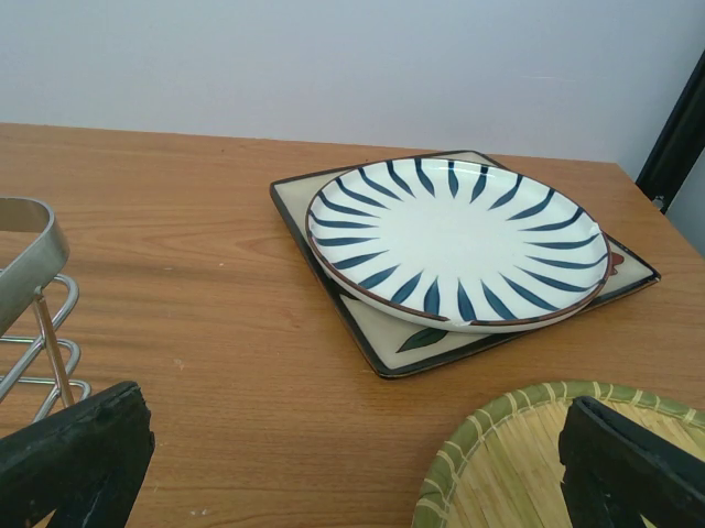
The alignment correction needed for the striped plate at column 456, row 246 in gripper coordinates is 6.8 centimeters right and 5.7 centimeters down.
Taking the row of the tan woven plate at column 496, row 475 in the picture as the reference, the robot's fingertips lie above it.
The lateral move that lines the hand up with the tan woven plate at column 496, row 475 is 5.7 centimeters right.
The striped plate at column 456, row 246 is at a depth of 30.0 centimeters.
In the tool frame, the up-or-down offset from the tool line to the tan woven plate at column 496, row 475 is 8.7 centimeters down.
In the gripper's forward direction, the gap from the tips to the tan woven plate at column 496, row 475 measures 4.6 centimeters.
